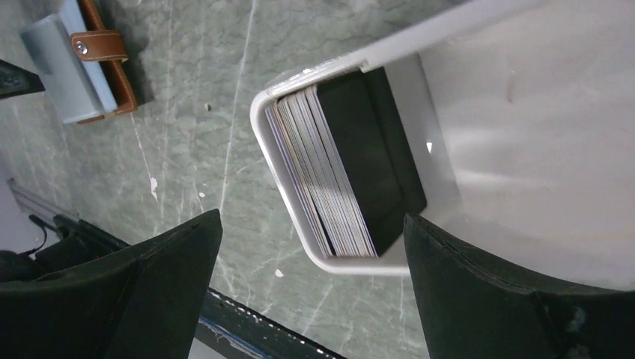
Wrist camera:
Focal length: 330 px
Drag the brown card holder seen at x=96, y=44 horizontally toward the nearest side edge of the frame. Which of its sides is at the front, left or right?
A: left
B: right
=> A
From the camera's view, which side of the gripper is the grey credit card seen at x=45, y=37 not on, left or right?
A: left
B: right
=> B
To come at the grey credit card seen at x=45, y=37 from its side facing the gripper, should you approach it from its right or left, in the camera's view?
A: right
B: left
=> A
